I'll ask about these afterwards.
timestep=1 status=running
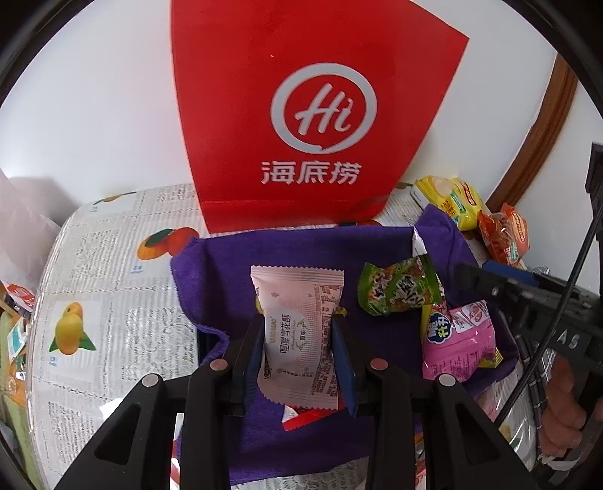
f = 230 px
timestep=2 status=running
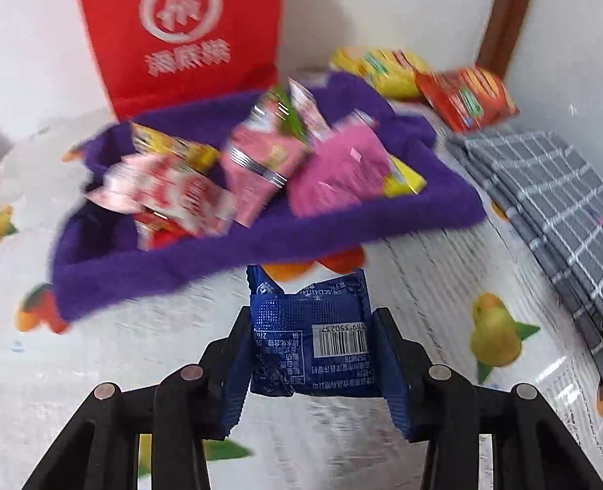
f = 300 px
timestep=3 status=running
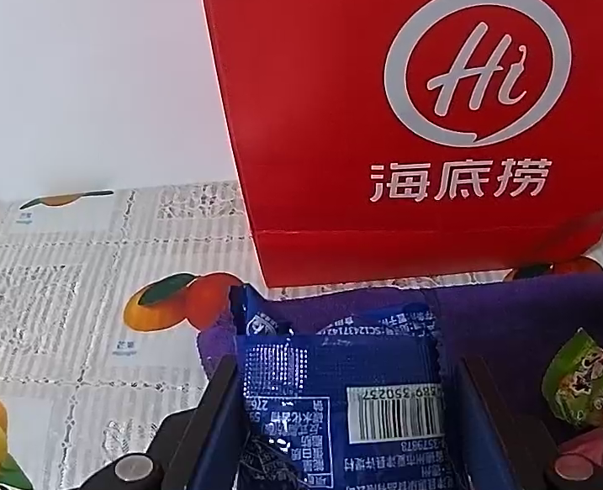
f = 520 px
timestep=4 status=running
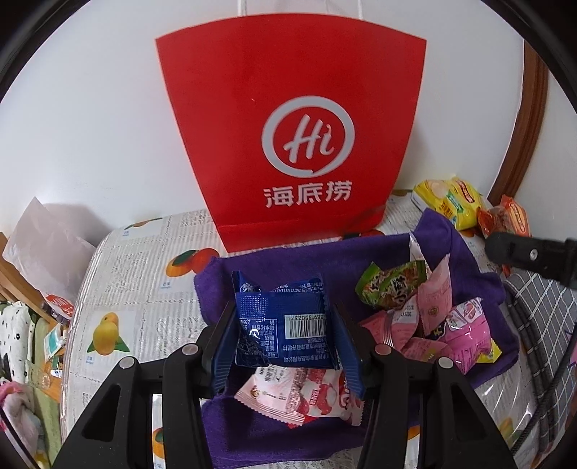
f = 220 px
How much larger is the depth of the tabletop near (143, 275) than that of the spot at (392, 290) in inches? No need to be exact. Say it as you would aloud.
Three inches.
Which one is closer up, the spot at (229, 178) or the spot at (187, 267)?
The spot at (229, 178).
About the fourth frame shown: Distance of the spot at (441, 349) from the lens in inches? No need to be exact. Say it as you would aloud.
Five inches.
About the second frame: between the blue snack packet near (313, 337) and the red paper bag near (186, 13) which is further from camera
The red paper bag.
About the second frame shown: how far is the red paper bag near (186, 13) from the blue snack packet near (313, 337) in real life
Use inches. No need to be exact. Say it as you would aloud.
Thirteen inches.
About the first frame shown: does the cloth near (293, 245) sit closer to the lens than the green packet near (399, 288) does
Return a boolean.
False
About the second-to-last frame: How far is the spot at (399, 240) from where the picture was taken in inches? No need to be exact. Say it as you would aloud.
Eleven inches.
